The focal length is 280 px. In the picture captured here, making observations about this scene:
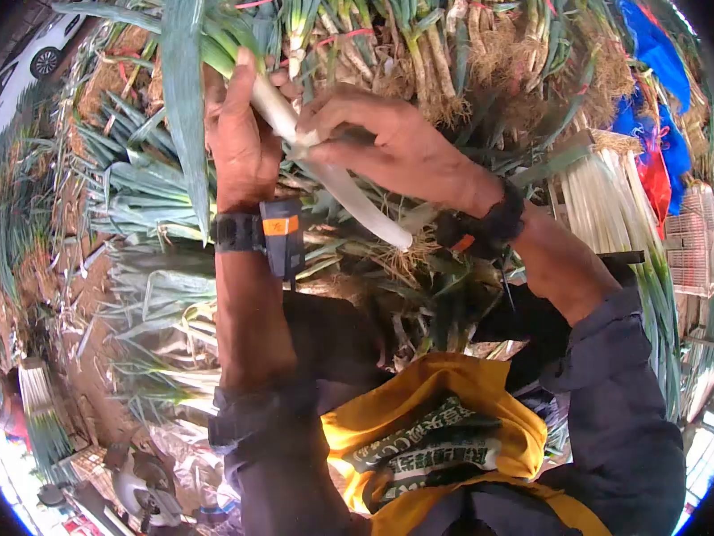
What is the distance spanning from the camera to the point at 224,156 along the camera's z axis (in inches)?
8.52

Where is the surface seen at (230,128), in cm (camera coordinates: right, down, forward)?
(-11.2, -12.4, 20.3)

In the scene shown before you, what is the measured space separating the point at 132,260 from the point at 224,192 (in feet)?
2.627

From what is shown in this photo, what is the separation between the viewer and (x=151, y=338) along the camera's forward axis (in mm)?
752

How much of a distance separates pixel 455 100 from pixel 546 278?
0.533m

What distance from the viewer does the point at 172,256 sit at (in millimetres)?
690

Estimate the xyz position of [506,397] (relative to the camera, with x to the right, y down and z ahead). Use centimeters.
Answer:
(22.3, 19.4, 33.4)

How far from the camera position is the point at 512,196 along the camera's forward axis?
66.2cm

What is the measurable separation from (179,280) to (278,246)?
1.955 ft

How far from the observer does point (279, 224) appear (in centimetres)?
23.0

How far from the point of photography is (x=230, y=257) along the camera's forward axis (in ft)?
0.787

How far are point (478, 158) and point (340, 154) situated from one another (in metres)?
0.695

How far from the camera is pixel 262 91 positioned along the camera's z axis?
0.706ft

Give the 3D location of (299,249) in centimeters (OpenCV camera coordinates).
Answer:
(-5.3, -1.6, 25.0)

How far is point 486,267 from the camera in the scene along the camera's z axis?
0.615 meters

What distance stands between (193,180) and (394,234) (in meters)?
0.272

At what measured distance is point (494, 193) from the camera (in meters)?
0.208
